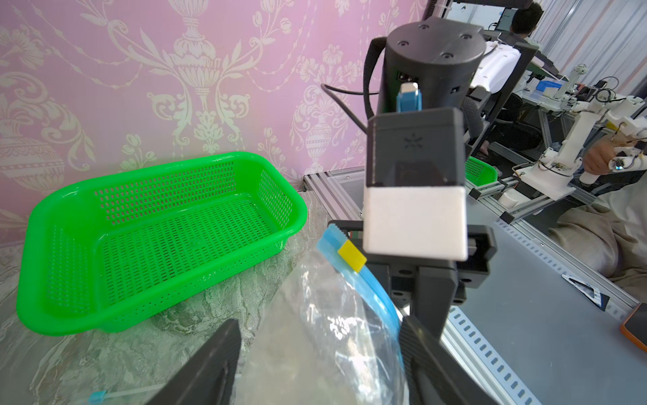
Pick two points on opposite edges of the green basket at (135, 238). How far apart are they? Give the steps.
True span ~ 25.0 cm
Edge pixels: (143, 168), (171, 305)
Apparent span = sqrt((171 - 143)**2 + (305 - 168)**2) = 140 px
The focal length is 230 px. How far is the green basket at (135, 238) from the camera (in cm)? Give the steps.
Distance from the camera = focal length * true span / apparent span = 230 * 25.0 / 140 = 41.1 cm
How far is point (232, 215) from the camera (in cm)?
51.8
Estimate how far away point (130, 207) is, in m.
0.436
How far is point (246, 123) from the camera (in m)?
0.516
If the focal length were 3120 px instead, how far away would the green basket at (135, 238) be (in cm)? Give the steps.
Distance from the camera = focal length * true span / apparent span = 3120 * 25.0 / 140 = 557.1 cm
